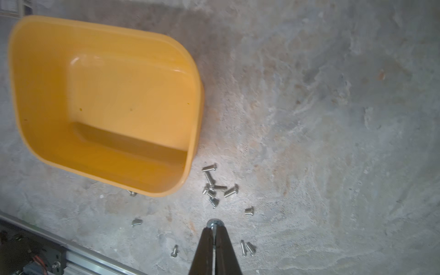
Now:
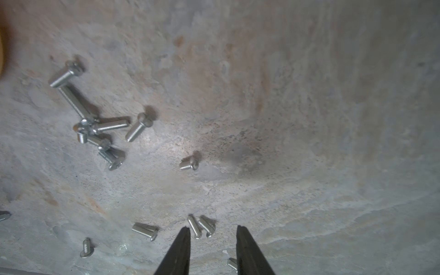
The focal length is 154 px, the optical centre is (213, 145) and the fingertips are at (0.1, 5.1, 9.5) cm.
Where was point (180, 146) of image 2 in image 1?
[246, 203]
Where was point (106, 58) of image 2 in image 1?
[226, 166]
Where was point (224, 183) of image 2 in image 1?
[264, 225]
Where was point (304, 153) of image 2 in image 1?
[305, 217]
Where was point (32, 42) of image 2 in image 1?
[201, 156]
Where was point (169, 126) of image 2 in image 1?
[243, 193]
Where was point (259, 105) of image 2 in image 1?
[284, 192]
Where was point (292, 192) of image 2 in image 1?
[299, 236]
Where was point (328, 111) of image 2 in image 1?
[315, 200]
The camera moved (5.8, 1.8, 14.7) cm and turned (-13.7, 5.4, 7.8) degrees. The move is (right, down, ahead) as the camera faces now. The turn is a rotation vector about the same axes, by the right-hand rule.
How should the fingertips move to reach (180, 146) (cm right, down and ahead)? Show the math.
Match in image 1: (246, 203)
Lens distortion: small
Without the rotation = (246, 203) rotated by (13.7, -5.4, -7.8) degrees = (234, 160)
Shift in x = 234 - 180 = 54 px
Pixels from centre = 234 - 213 = 21 px
Depth = (focal length * move right - pixels from centre * move ahead) / shift = (154 * 5.8 - 21 * 14.7) / 54 = (893.2 - 308.7) / 54 = 584.5 / 54 = 10.8 cm
Right of the camera = (x - centre x) * depth / focal length = (180 - 213) * 10.8 / 154 = -2.3 cm
Down from the camera = (y - centre y) * depth / focal length = (146 - 145) * 10.8 / 154 = 0.1 cm
From the fingertips = (right, down, depth) - fingertips = (-2.3, 0.1, 10.8) - (0.1, 5.1, 9.5) = (-2.4, -5.0, 1.3) cm
Between the fingers? no
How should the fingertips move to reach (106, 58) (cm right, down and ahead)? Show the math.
Match in image 1: (226, 166)
Lens distortion: small
Without the rotation = (226, 166) rotated by (13.7, -5.4, -7.8) degrees = (212, 128)
Shift in x = 212 - 106 = 106 px
Pixels from centre = 212 - 213 = -1 px
Depth = (focal length * move right - pixels from centre * move ahead) / shift = (154 * 5.8 - (-1) * 14.7) / 106 = (893.2 - (-14.7)) / 106 = 907.9 / 106 = 8.6 cm
Right of the camera ~ -6.0 cm
Down from the camera ~ -4.5 cm
From the fingertips = (right, down, depth) - fingertips = (-6.0, -4.5, 8.6) - (0.1, 5.1, 9.5) = (-6.1, -9.6, -0.9) cm
Between the fingers? no
